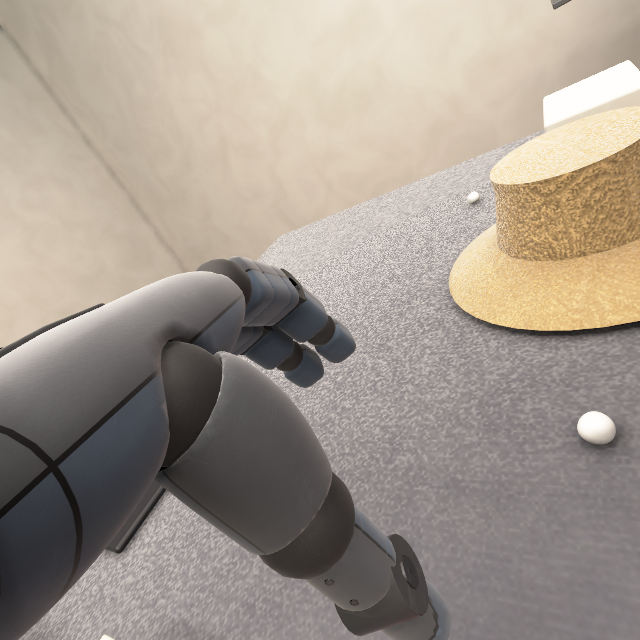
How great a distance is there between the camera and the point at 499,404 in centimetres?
34.8

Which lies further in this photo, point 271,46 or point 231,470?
point 271,46

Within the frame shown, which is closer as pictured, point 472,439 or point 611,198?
point 472,439

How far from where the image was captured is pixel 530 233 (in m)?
0.411

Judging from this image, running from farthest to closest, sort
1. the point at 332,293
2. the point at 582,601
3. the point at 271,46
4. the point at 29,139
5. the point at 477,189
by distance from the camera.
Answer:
the point at 29,139
the point at 271,46
the point at 477,189
the point at 332,293
the point at 582,601

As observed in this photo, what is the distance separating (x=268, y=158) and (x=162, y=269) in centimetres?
193.7

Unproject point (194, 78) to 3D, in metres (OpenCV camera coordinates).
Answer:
(-1.035, -1.991, 3.324)

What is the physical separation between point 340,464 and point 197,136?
12.797ft

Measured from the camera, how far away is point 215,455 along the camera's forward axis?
6.9cm

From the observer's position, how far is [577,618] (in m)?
0.213

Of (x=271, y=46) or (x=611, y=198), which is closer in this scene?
(x=611, y=198)

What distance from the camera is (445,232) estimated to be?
2.256 ft

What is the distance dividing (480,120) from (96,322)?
3197 millimetres

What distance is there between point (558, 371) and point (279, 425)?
343 mm

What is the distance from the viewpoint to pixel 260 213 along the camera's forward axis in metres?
3.919

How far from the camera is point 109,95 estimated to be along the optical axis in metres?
3.740

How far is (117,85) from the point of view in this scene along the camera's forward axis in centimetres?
364.2

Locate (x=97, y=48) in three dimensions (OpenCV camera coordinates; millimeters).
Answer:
(-1926, -2350, 3490)

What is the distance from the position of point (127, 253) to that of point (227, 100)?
1966 millimetres

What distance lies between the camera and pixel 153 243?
4591 millimetres

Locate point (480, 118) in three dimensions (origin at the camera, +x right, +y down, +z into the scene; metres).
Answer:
(1.086, -1.363, 2.729)

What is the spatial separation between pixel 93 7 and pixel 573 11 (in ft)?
11.513

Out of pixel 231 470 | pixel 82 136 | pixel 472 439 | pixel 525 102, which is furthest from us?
pixel 82 136
